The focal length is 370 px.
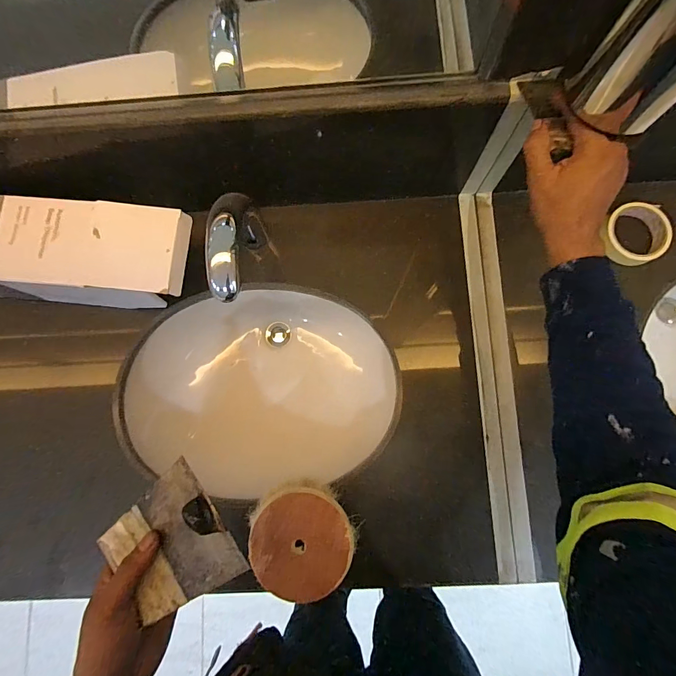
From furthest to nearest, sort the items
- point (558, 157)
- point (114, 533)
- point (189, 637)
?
point (189, 637)
point (558, 157)
point (114, 533)

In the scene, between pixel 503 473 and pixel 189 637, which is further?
pixel 189 637

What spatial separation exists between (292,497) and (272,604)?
1.082 metres

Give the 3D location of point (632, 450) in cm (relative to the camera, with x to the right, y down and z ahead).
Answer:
(25.5, 9.8, 32.2)

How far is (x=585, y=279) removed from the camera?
37.2 centimetres

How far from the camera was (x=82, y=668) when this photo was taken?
0.954ft

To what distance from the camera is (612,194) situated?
37.4 centimetres

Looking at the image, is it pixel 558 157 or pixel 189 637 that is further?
pixel 189 637

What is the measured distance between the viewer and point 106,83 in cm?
54.7

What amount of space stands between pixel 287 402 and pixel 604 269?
1.901 feet

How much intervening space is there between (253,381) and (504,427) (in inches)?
18.65

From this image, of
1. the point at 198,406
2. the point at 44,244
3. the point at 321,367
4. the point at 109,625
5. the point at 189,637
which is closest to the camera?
the point at 109,625

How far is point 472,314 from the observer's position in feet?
1.906

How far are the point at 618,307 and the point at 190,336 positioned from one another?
0.653 metres

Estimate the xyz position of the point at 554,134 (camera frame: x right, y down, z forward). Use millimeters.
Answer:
(222, -208, 380)

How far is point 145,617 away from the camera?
12.08 inches

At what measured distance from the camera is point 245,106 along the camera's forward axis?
1.753ft

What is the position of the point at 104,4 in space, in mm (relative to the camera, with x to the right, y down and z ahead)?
(-578, -827, 920)

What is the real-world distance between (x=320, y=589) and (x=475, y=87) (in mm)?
630

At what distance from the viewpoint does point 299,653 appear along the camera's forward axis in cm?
73.8

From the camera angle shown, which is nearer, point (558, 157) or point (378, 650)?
point (558, 157)

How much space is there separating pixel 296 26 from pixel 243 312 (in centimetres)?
62.8

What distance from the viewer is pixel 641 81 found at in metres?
0.317
